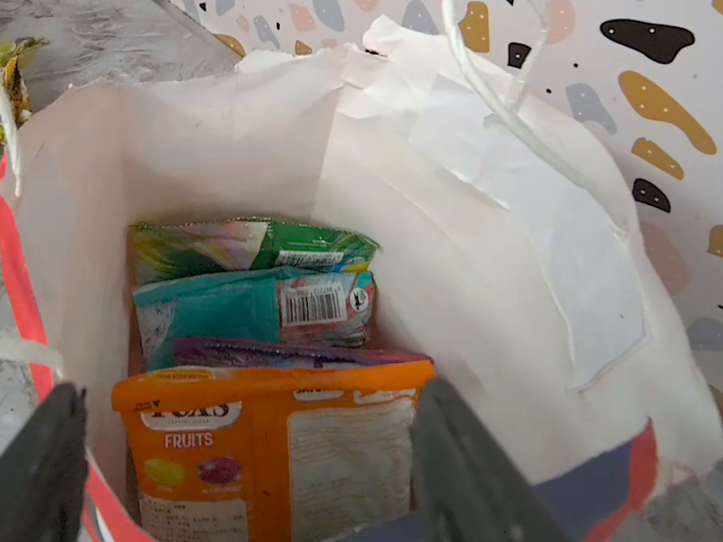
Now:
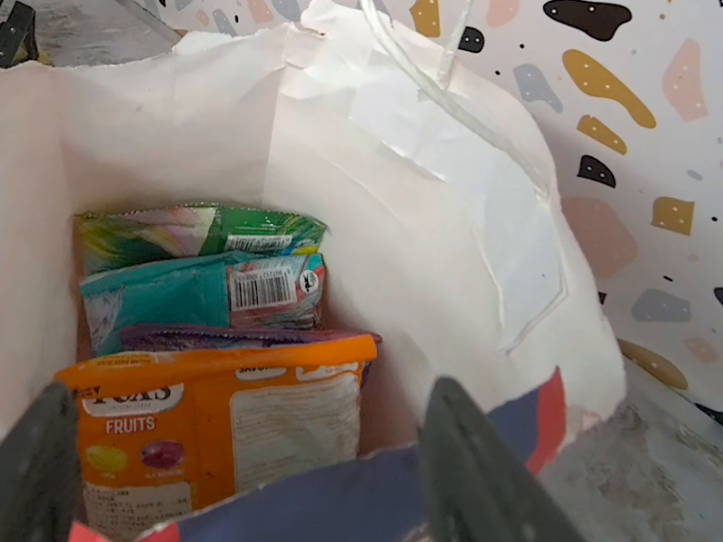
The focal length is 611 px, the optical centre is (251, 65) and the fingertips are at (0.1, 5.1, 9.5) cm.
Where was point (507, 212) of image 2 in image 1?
[579, 246]
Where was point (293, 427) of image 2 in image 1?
[349, 449]
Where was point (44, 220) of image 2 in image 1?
[104, 231]
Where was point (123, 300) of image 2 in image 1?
[175, 311]
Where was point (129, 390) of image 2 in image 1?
[187, 406]
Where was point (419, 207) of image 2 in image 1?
[478, 232]
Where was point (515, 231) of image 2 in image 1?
[587, 266]
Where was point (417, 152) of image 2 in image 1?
[480, 178]
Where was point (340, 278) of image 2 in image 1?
[390, 297]
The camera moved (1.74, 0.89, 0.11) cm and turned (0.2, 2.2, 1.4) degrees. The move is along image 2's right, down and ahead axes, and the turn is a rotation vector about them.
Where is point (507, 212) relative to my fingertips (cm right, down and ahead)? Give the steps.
Match in image 1: (579, 246)
Lens distortion: small
With the camera's turn undone = (579, 246) rotated by (-0.2, -2.2, -1.4) degrees = (554, 237)
Shift in x = 554 − 507 = 47 px
Pixels from centre = 554 − 251 = 303 px
Depth = (focal length × move right − pixels from centre × move ahead) / shift = (611 × 1.74 − 303 × 0.11) / 47 = (1063.14 − 33.33) / 47 = 1029.81 / 47 = 21.9 cm
Right of the camera ≈ 9.2 cm
Down from the camera ≈ 4.9 cm
Offset = (right, down, depth) − fingertips = (9.2, 4.9, 21.9) − (0.1, 5.1, 9.5) = (9.1, -0.2, 12.4) cm
Between the fingers? no
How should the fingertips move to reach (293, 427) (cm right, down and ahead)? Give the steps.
Match in image 1: (349, 449)
Lens distortion: small
With the camera's turn undone = (349, 449) rotated by (-0.2, -2.2, -1.4) degrees = (335, 448)
Shift in x = 335 − 293 = 42 px
Pixels from centre = 335 − 251 = 84 px
Depth = (focal length × move right − pixels from centre × move ahead) / shift = (611 × 1.74 − 84 × 0.11) / 42 = (1063.14 − 9.24) / 42 = 1053.9 / 42 = 25.1 cm
Right of the camera ≈ 1.7 cm
Down from the camera ≈ 13.9 cm
Offset = (right, down, depth) − fingertips = (1.7, 13.9, 25.1) − (0.1, 5.1, 9.5) = (1.6, 8.8, 15.6) cm
Between the fingers? no
